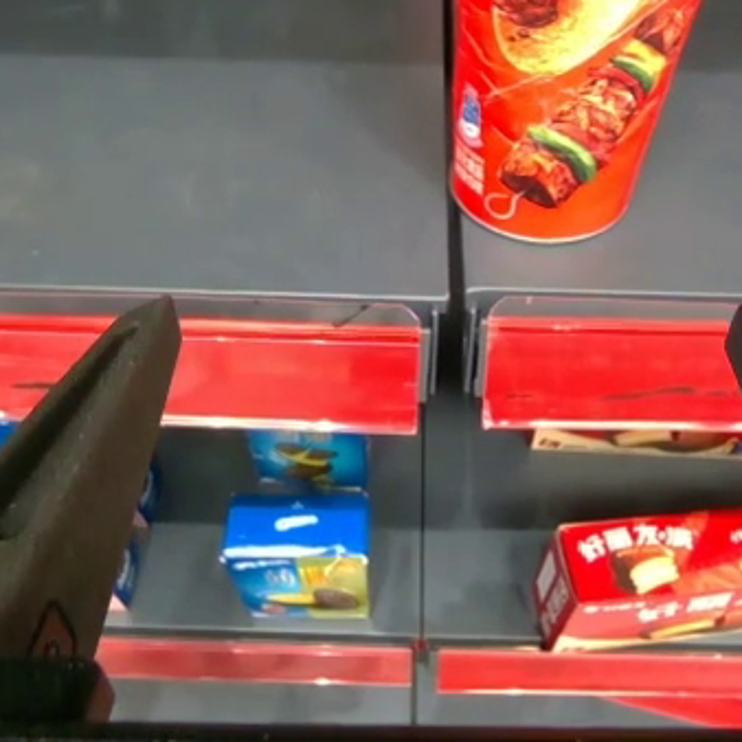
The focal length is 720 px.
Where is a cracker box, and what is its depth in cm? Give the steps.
Position in the image: (677, 576)
Edges: (672, 516), (683, 634)
Size in the image = sqrt((683 - 672)^2 + (634 - 516)^2) = 119 px
True size ≈ 8.0 cm
Distance = focal length * true size / size in the image = 720 * 8.0 / 119 = 48.4 cm
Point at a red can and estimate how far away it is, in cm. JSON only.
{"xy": [574, 18], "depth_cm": 18.7}
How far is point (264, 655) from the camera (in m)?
0.490
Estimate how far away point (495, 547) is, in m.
0.524
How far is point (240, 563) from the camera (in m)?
0.428
